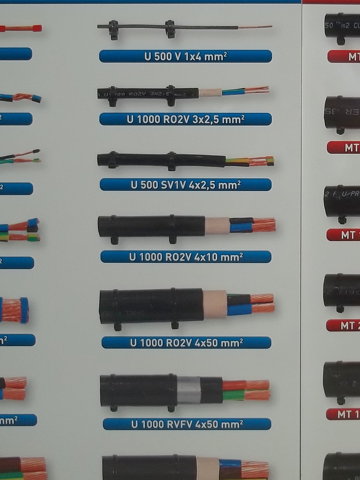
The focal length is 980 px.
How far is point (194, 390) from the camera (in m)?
0.990
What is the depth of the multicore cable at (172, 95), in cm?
101.4
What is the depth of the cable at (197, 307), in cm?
101.1
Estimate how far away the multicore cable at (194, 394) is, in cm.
100.6
